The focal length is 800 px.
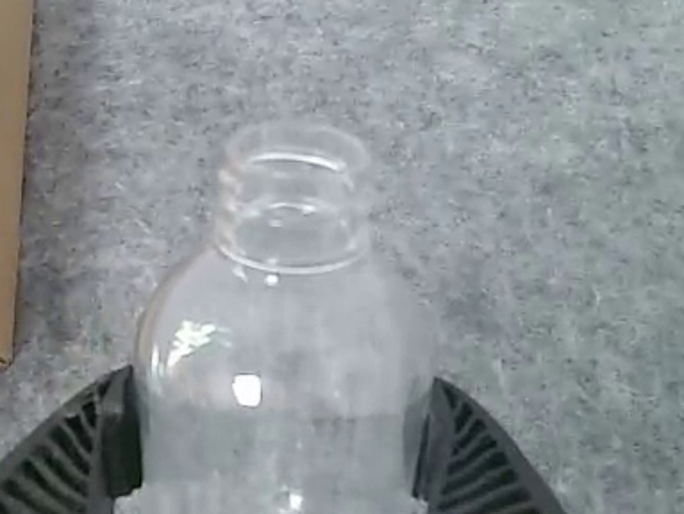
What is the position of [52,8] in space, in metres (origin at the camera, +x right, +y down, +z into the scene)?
(-0.117, -0.101, 0.320)

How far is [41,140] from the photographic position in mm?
292

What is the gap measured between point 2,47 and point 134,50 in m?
0.053

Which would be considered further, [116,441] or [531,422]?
[531,422]

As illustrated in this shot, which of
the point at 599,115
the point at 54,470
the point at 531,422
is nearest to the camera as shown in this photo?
the point at 54,470

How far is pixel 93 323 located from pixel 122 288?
1.5 centimetres

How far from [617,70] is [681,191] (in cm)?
5.3

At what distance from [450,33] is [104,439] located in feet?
0.790

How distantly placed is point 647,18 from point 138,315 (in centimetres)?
21.8

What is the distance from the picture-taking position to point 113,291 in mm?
264

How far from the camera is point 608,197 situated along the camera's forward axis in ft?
0.917

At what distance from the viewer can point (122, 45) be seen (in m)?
0.311

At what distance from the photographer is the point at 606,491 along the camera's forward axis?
0.775 ft

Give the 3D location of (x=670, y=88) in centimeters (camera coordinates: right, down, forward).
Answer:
(11.7, -6.0, 30.0)

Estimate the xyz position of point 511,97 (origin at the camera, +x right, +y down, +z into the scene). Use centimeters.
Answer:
(6.1, -5.8, 29.8)

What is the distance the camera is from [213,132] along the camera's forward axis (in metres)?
0.292

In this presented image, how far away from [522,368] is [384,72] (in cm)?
12.2

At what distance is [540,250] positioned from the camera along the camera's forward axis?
271 millimetres

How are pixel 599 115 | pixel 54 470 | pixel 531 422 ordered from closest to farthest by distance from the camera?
pixel 54 470 < pixel 531 422 < pixel 599 115

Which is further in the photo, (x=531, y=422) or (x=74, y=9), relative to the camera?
(x=74, y=9)

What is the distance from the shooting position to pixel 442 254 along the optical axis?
270mm

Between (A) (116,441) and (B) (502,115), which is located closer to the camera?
(A) (116,441)

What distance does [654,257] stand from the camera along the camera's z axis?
0.886ft
